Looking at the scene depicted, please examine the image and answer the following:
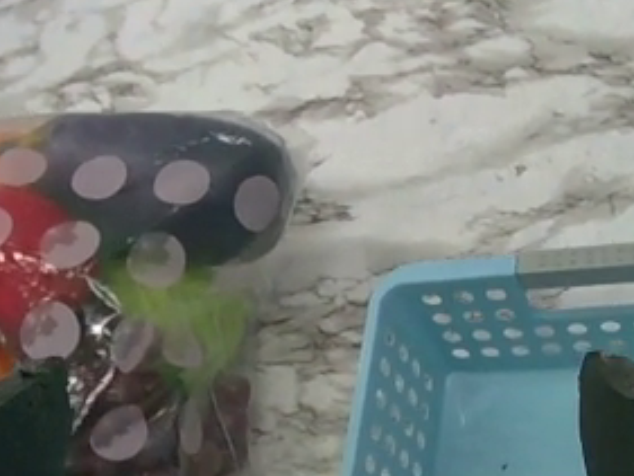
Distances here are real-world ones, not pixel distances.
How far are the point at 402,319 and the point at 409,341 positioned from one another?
0.014 m

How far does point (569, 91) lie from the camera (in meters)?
0.524

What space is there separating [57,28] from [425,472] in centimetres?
58.0

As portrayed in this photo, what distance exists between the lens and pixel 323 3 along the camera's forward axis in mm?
674

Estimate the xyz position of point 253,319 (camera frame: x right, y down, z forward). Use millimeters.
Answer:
(-34, 45, 485)

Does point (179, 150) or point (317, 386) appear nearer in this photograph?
point (179, 150)

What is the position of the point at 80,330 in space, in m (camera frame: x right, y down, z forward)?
(-0.101, 0.040, 0.384)

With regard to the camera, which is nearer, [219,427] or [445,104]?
[219,427]

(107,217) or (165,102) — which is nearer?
(107,217)

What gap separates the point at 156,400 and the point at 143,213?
0.276 feet

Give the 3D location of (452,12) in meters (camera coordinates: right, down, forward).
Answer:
(0.094, -0.155, 0.608)

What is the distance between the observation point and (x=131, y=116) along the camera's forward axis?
0.447m

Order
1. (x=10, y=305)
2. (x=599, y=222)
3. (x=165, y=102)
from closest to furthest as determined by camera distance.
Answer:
(x=10, y=305)
(x=599, y=222)
(x=165, y=102)

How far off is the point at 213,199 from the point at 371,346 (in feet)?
0.332

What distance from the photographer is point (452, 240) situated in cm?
49.8

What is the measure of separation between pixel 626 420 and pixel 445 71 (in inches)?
18.71

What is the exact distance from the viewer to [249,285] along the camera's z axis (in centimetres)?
45.4

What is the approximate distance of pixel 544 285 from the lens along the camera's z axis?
37.0 centimetres

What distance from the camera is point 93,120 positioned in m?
0.443

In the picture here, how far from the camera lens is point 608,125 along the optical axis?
1.634 ft

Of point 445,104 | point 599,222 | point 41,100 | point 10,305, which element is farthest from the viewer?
point 41,100

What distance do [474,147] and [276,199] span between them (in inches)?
6.11

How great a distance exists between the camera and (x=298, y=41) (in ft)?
2.164
